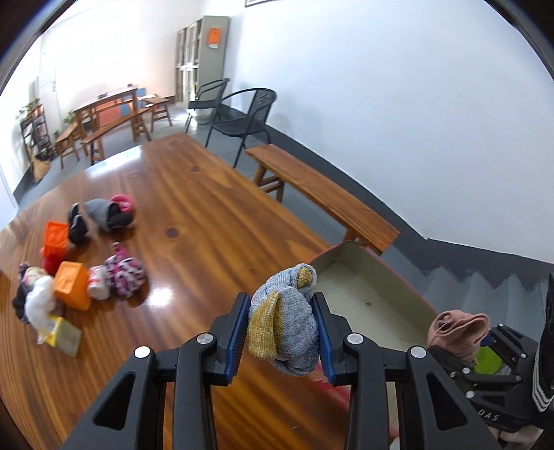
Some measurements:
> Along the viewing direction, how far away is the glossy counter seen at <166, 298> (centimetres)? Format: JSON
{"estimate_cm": 26.5}
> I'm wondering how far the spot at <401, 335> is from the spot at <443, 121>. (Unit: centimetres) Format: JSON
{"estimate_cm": 132.4}
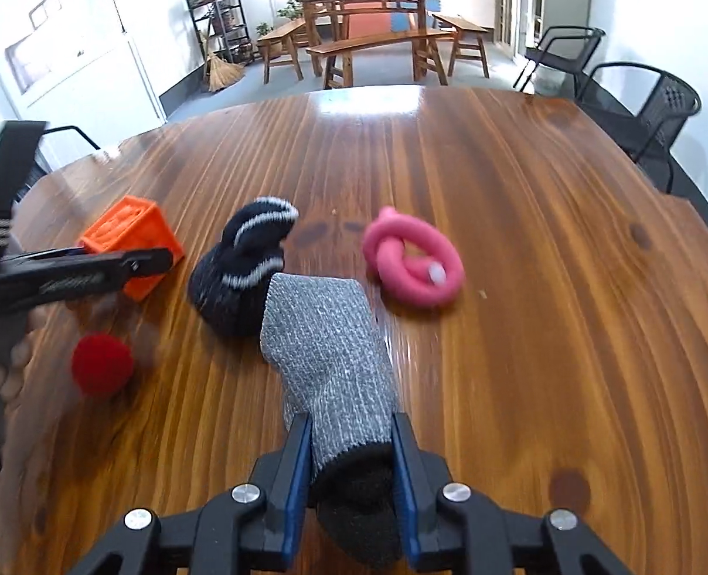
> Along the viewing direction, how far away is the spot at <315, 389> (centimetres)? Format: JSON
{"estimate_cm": 11.7}
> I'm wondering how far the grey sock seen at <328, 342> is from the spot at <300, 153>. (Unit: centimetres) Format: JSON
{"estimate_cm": 28.4}
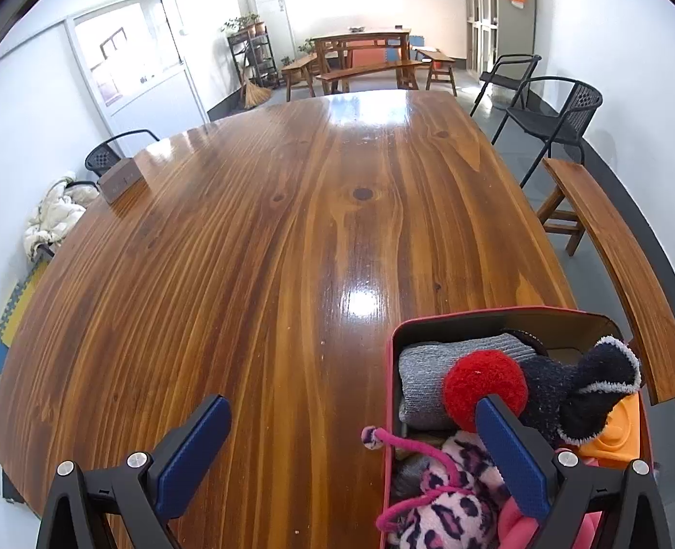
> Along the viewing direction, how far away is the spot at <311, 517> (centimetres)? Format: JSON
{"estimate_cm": 14.5}
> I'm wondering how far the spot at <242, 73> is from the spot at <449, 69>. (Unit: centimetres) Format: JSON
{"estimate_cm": 258.0}
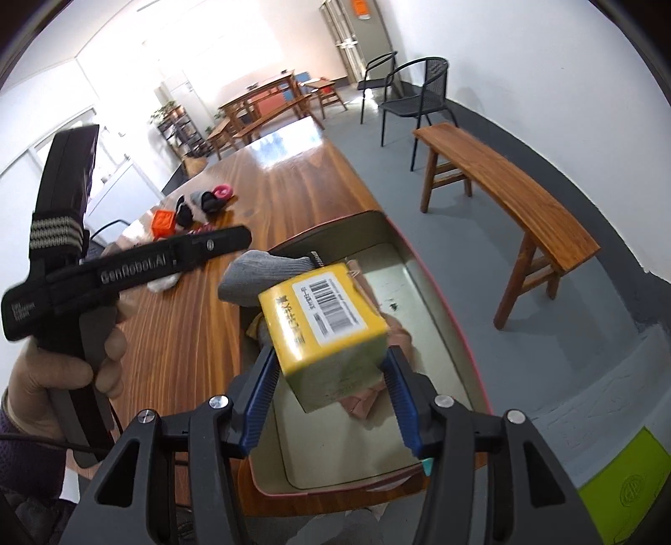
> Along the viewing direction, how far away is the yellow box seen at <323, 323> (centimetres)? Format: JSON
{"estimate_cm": 9.5}
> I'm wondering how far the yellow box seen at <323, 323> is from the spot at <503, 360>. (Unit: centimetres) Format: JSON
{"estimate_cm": 102.3}
